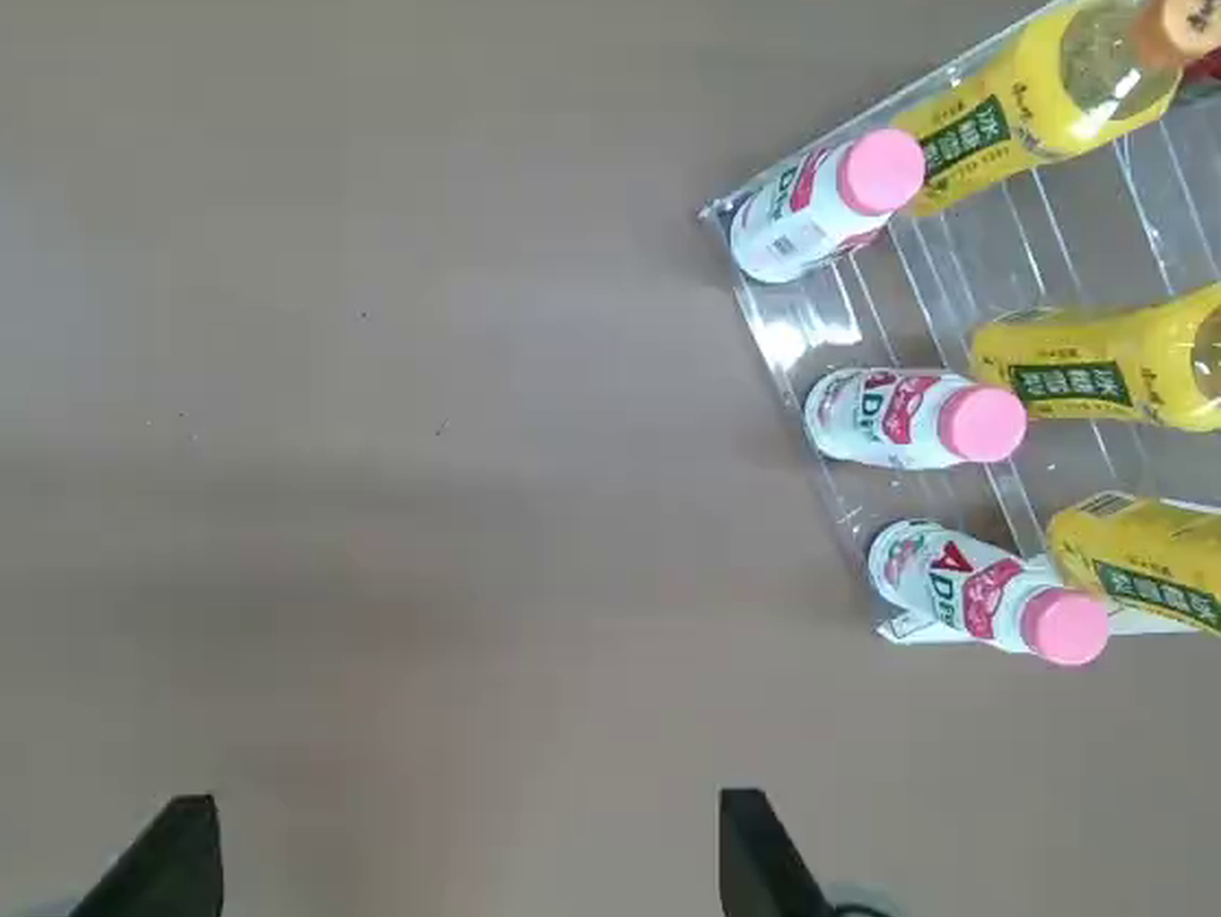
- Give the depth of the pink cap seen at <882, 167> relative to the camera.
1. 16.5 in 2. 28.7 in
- 1.
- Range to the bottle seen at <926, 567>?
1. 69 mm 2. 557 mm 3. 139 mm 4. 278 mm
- 2.
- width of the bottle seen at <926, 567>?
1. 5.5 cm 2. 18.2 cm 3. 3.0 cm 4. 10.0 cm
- 1.
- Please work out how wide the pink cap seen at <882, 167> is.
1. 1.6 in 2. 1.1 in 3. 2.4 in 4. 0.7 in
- 1.
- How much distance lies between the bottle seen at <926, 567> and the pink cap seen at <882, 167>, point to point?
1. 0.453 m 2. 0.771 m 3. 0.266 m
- 3.
